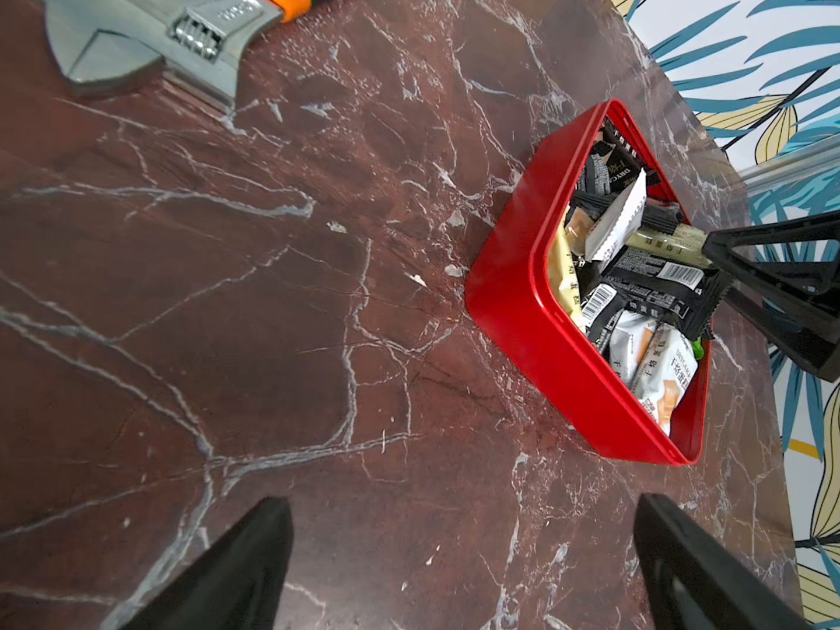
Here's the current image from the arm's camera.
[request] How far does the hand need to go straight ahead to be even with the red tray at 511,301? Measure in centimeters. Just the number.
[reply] 11.9
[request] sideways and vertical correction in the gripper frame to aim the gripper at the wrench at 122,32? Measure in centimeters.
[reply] left: 12.0, up: 10.2
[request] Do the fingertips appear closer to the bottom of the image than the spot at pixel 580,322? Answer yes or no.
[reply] yes
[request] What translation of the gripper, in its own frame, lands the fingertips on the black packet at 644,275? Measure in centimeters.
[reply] right: 13.1, down: 3.0, forward: 19.2
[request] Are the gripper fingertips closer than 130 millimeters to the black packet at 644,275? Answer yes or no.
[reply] no
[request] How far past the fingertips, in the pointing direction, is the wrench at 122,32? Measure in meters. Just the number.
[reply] 0.100
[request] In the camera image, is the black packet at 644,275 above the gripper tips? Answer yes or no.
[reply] yes
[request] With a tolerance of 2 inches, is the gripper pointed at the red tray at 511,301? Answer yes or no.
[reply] yes
